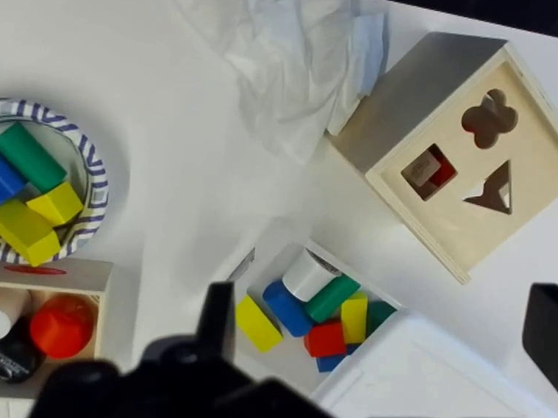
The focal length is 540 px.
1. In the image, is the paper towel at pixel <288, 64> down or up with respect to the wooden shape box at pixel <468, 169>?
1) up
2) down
1)
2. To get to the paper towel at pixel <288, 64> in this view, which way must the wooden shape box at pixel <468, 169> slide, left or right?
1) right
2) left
2)
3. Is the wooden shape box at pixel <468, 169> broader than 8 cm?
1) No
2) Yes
2)
